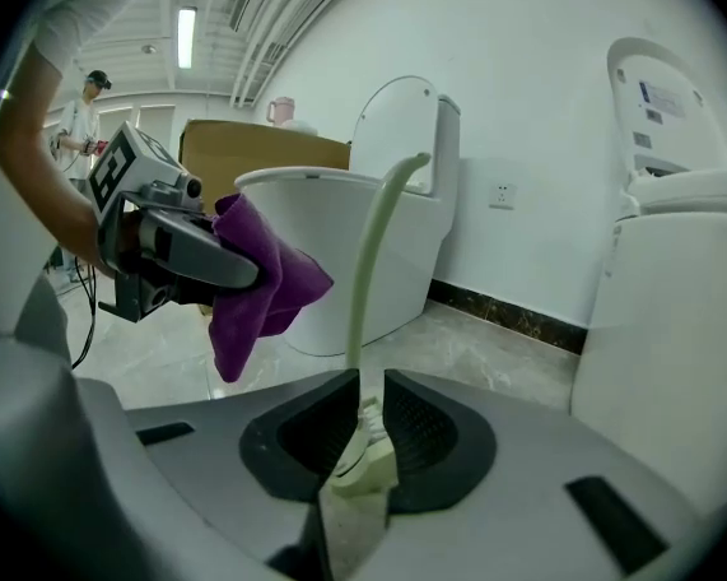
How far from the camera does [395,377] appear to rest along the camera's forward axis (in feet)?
0.32

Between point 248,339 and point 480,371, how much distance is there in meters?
0.50

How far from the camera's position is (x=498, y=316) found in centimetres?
61.3

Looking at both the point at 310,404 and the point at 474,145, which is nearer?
the point at 310,404

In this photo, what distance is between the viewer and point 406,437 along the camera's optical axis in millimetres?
86

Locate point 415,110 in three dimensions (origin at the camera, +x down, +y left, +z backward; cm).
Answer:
(-52.3, -15.2, -41.6)

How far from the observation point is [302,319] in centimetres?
41.1

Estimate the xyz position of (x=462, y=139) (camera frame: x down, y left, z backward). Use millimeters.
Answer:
(-551, -366, -540)

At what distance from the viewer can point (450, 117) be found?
41.2 cm

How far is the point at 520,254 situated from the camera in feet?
1.70

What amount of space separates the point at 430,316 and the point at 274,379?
54.3 centimetres

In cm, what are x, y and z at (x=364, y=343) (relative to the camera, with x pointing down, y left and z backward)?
(14.4, -0.3, -51.7)

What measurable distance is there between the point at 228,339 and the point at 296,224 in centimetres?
24.5

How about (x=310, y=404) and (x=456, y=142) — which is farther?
(x=456, y=142)

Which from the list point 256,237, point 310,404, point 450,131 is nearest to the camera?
point 310,404

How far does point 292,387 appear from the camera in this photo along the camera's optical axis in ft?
0.28

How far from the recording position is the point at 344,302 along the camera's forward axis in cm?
41.3

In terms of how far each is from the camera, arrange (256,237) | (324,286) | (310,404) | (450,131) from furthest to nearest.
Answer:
(450,131), (324,286), (256,237), (310,404)

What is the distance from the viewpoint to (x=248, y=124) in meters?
0.44

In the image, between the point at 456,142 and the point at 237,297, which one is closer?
the point at 237,297

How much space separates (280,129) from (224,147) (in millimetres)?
201

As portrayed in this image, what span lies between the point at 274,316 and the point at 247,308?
53 mm

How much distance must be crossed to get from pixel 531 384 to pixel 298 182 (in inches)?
25.73
